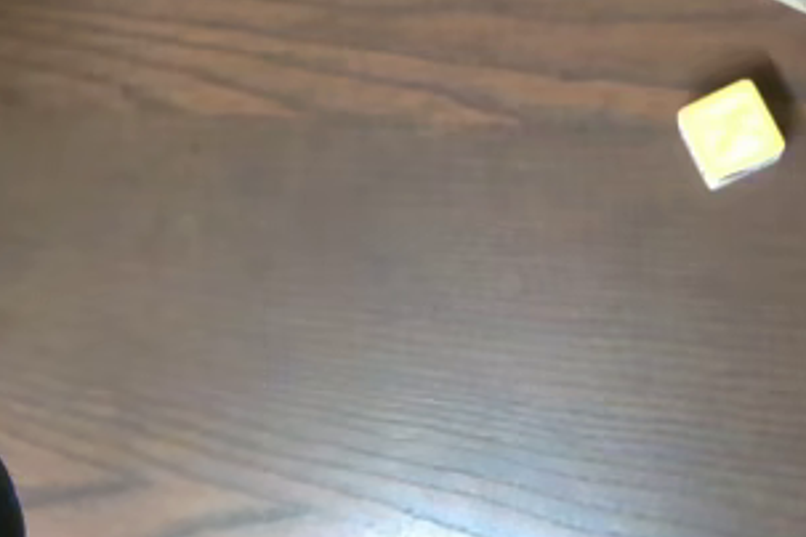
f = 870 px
How much distance separates the camera from the plain yellow cube at pixel (732, 134), in mm?
325 millimeters.
How much is the width of the plain yellow cube at pixel (732, 134), in mm?
31 millimeters.
